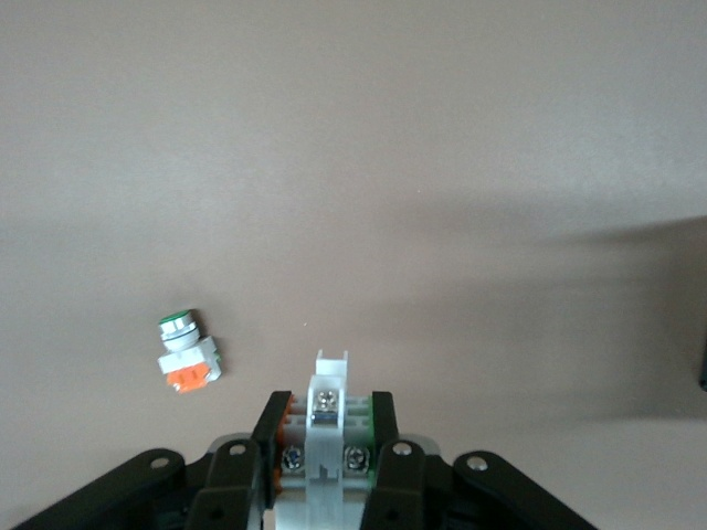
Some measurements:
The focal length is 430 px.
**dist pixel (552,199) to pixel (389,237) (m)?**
0.138 m

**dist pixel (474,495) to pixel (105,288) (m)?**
0.362 m

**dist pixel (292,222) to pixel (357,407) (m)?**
0.235 m

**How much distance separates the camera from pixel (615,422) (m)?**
0.384 m

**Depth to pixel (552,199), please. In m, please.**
0.351 m

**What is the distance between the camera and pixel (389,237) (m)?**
0.357 m

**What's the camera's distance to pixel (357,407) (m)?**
0.143 m

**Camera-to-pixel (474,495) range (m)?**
0.102 m

